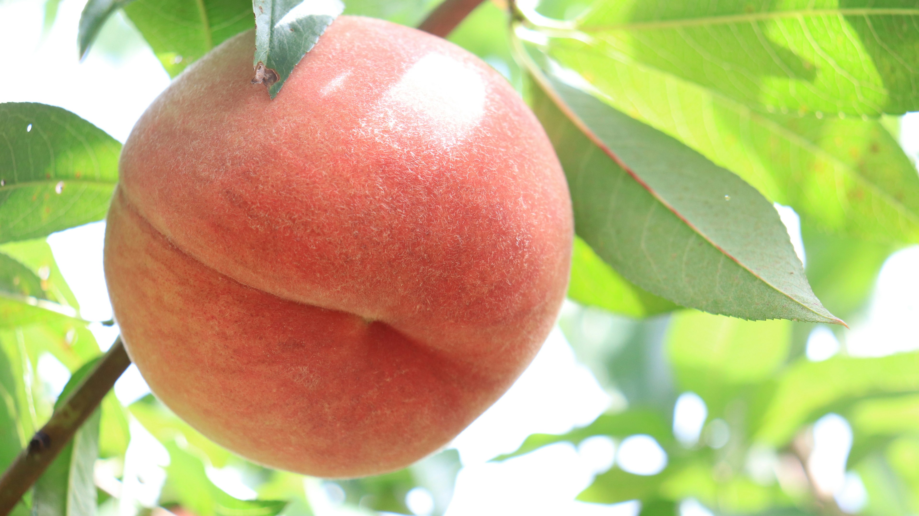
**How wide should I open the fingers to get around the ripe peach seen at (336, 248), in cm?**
I'd say 7.3 cm.

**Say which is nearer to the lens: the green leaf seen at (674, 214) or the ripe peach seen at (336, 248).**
It looks like the ripe peach is nearer.

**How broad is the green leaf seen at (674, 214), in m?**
0.027 m or so.

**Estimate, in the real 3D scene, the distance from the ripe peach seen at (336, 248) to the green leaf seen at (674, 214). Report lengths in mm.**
It comes to 75 mm.

